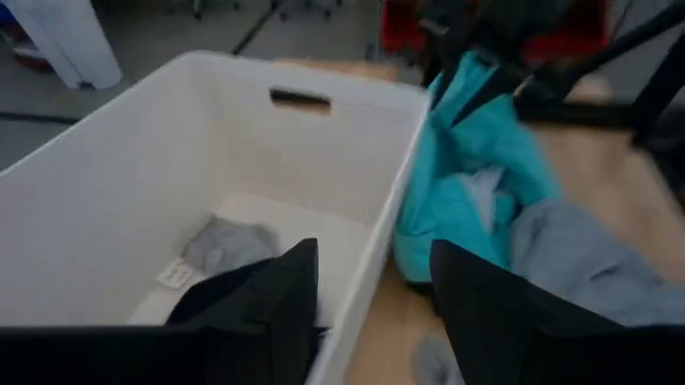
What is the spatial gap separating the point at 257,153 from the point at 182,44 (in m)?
3.083

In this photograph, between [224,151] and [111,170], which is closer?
[111,170]

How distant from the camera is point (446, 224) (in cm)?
35.7

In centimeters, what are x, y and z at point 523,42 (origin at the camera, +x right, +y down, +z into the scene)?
(18.2, -15.7, 34.9)

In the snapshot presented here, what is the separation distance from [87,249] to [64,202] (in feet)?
0.181

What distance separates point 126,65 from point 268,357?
3377mm

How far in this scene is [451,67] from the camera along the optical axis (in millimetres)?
378

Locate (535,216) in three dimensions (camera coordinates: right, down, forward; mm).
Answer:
(217, 23, 391)

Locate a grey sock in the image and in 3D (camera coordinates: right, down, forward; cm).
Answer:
[228, 241], at (-15.9, 6.2, 47.2)

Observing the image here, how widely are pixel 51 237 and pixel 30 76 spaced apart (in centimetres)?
341.1

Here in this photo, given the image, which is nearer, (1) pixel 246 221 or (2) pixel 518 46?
(2) pixel 518 46

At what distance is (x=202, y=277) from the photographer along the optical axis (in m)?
0.444

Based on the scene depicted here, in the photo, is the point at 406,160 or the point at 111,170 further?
the point at 111,170

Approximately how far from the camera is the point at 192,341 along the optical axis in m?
0.035

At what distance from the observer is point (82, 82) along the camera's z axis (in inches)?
99.87

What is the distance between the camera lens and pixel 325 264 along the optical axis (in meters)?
0.451

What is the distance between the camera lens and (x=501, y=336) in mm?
68

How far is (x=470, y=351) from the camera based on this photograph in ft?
0.265
